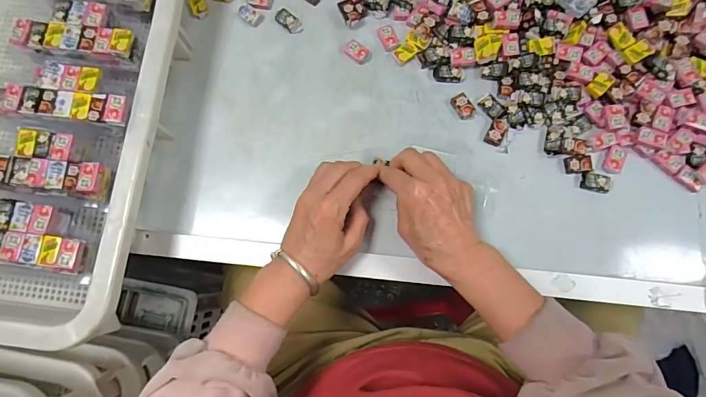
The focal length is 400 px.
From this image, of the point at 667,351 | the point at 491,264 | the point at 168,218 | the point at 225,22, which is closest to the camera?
the point at 491,264

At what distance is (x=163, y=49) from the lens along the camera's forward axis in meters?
0.383

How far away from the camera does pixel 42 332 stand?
1.100 feet

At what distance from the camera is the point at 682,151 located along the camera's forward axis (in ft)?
1.295

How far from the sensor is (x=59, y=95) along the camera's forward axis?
37.3 cm

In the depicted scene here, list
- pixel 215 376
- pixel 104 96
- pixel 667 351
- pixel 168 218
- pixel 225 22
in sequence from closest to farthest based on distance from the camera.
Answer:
pixel 215 376
pixel 104 96
pixel 168 218
pixel 225 22
pixel 667 351

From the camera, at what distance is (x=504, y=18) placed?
0.416 m

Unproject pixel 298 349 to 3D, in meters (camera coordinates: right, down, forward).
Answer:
(-0.062, 0.172, 0.452)

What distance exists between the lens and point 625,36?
404 millimetres

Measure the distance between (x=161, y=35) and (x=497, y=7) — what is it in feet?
1.126

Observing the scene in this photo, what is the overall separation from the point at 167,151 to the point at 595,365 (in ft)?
1.446

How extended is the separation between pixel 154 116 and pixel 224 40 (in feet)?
0.444

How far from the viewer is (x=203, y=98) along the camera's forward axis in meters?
0.445

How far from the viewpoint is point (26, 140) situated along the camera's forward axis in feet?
1.202

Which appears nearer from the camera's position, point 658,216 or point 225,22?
point 658,216

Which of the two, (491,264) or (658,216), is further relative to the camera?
(658,216)

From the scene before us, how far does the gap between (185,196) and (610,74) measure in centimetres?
46.1

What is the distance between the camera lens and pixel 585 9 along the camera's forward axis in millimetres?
403

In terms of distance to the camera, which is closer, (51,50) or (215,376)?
(215,376)

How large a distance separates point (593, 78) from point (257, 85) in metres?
0.356

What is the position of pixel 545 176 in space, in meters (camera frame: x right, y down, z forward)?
(0.200, -0.022, 0.410)

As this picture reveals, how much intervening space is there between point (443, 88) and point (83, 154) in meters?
0.371

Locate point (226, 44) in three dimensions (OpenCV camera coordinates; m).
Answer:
(-0.145, -0.176, 0.454)
